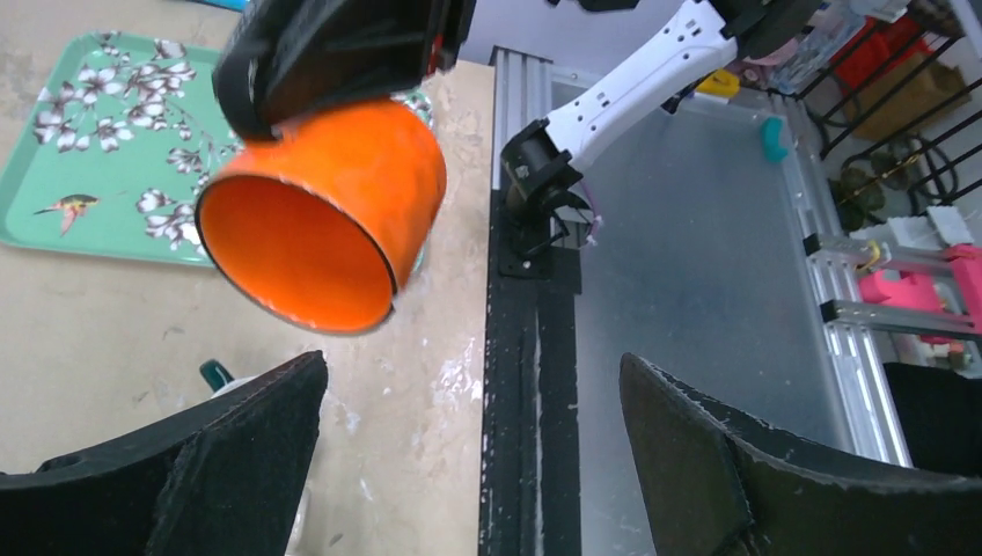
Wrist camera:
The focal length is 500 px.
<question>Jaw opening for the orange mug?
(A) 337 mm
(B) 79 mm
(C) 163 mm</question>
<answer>(B) 79 mm</answer>
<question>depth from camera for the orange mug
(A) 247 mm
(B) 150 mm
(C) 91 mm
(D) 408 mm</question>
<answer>(A) 247 mm</answer>
